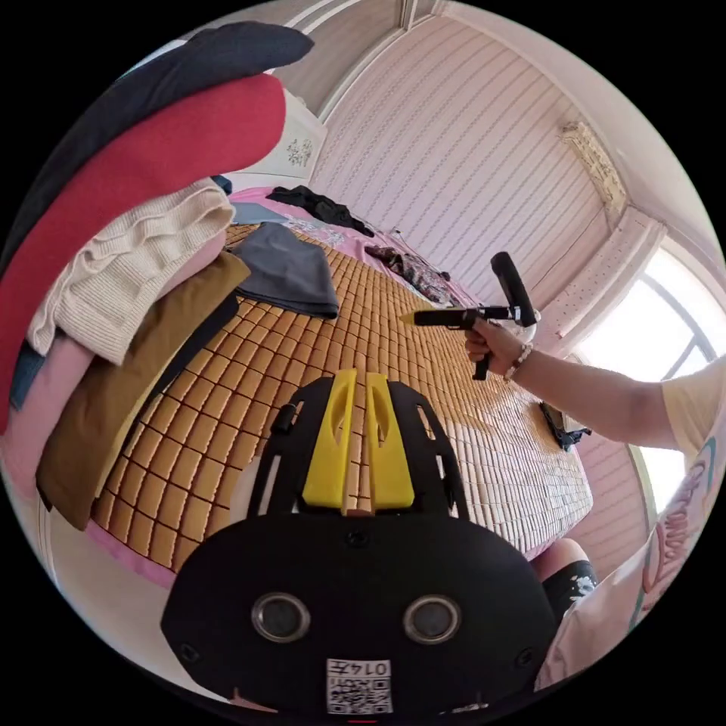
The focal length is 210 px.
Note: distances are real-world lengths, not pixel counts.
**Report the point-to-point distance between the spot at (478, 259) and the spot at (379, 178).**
1.11 m

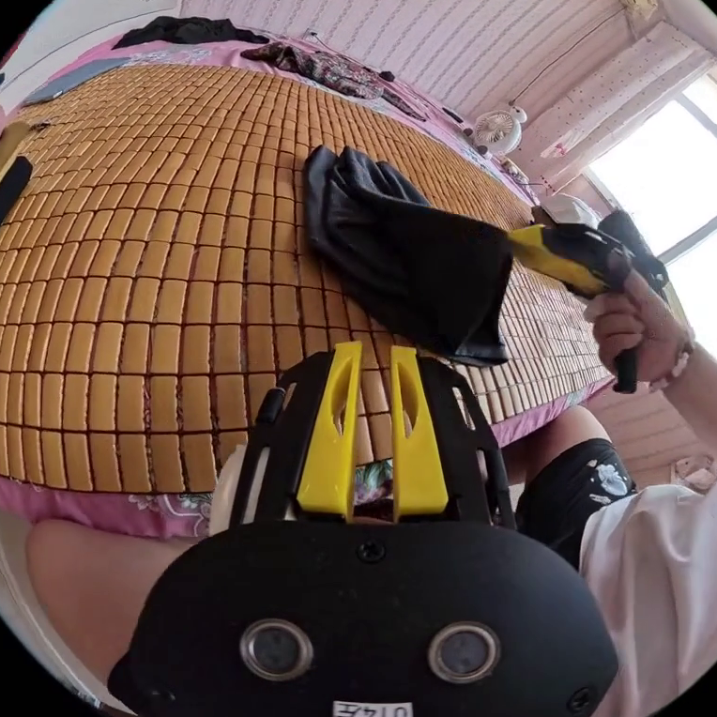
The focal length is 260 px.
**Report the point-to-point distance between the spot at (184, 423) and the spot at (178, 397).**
0.02 m

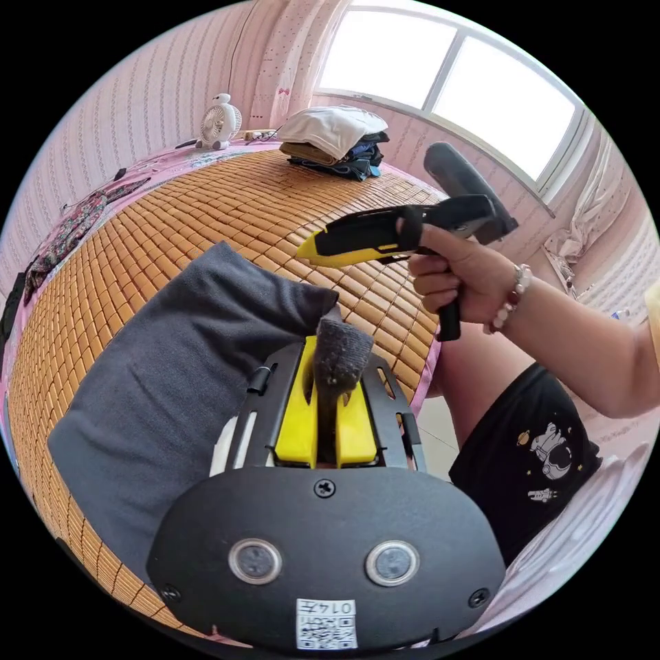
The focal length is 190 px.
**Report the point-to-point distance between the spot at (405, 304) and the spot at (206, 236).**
0.35 m

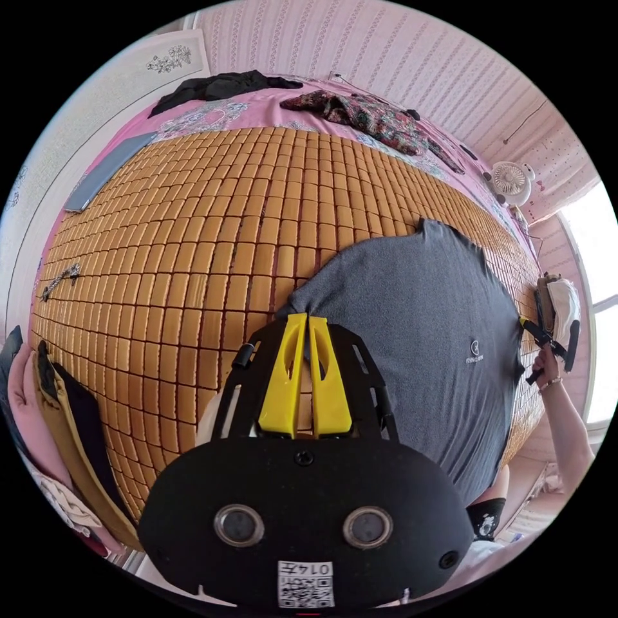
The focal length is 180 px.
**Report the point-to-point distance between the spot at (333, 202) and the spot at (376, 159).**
0.21 m

